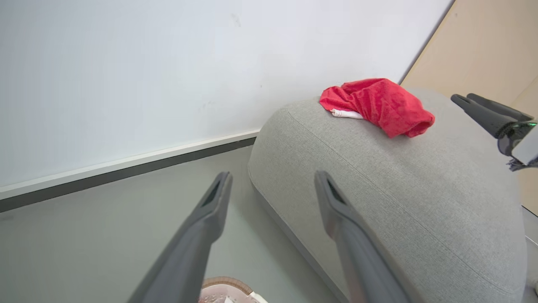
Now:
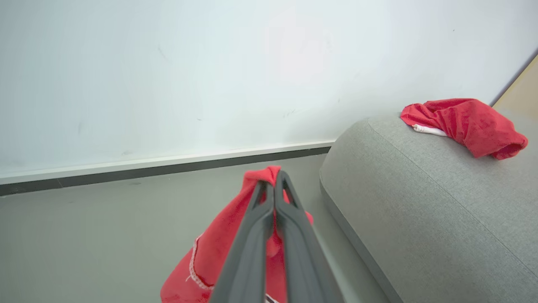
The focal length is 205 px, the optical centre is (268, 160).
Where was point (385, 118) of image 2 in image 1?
[304, 104]
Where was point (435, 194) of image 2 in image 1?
[356, 181]
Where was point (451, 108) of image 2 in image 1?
[365, 90]
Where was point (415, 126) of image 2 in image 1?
[333, 111]
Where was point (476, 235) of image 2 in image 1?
[397, 218]
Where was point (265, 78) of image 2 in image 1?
[165, 64]
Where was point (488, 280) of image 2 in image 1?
[412, 263]
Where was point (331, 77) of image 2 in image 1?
[248, 60]
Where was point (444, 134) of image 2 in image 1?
[360, 116]
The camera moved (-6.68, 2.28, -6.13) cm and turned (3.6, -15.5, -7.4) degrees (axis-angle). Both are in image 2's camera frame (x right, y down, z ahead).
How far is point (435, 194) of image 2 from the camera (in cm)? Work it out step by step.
Match in image 1: (356, 181)
Lens distortion: small
Corrected for the turn = (356, 181) rotated by (-3.6, 15.5, 7.4) degrees = (428, 216)
Disparity in y = 216 − 194 = 22 px
Pixels from centre = 216 − 160 = 56 px
Depth = (focal length × move down − pixels from centre × move ahead) / disparity = (205 × 2.28 − 56 × (-6.13)) / 22 = (467.4 − (-343.28)) / 22 = 810.68 / 22 = 36.8 cm
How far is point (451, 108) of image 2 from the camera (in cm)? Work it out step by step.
Match in image 1: (365, 90)
Lens distortion: too large to triangulate
Estimated depth ≈ 43.6 cm
